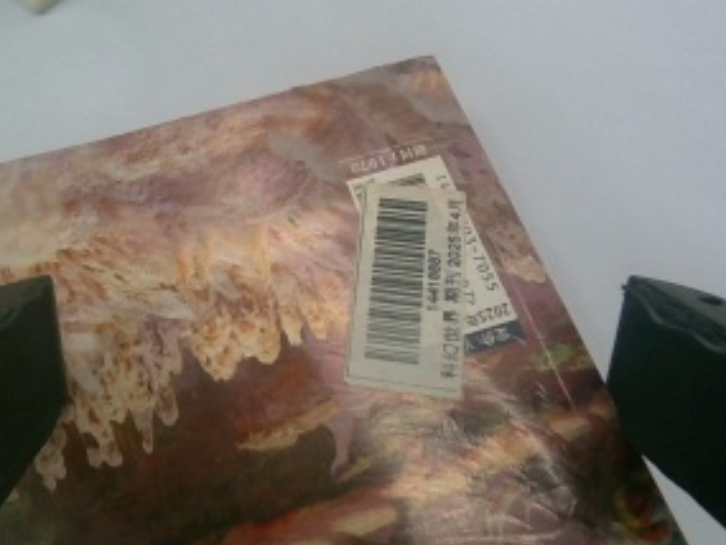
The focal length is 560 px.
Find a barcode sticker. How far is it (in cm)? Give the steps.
Location: (406, 332)
Edges: (358, 285), (462, 294)
Apparent size = √((462 - 358)² + (294 - 285)²) = 104 px
Actual size ≈ 1.7 cm
Depth = focal length × actual size / apparent size = 560 × 1.7 / 104 = 9.2 cm
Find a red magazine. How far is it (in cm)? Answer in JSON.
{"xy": [340, 411], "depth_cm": 8.5}
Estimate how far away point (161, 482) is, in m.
0.082
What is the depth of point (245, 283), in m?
0.094
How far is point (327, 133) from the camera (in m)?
0.107
